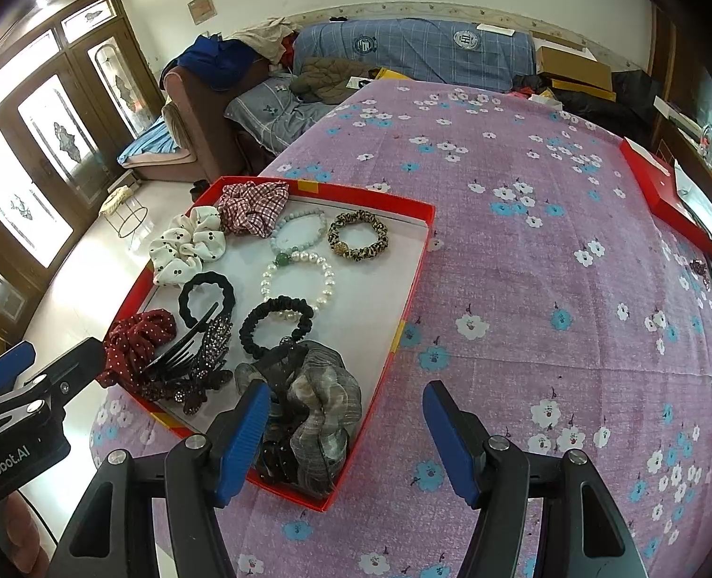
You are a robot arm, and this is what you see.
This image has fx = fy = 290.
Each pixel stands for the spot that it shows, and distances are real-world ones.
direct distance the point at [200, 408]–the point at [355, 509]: 14.3 centimetres
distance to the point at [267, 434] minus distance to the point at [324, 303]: -8.3 centimetres
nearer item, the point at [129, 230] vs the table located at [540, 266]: the table located at [540, 266]
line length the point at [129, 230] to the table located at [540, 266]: 258.9 centimetres
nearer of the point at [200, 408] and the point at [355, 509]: the point at [355, 509]
